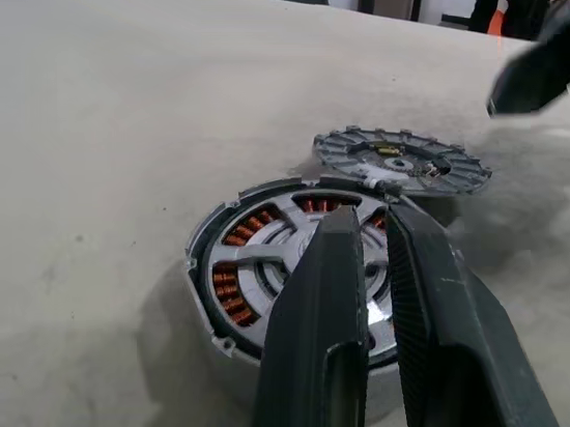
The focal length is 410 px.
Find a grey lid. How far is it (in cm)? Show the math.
Pixel: (427, 167)
Opposite edges: (315, 136), (484, 184)
Size in the image = √((484 - 315)² + (184 - 136)²) = 176 px
Physical size ≈ 9.2 cm
Distance = focal length · physical size / size in the image = 410 · 9.2 / 176 = 21.4 cm
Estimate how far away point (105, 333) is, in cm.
13.9
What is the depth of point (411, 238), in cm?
7.7
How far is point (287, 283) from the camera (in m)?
0.07
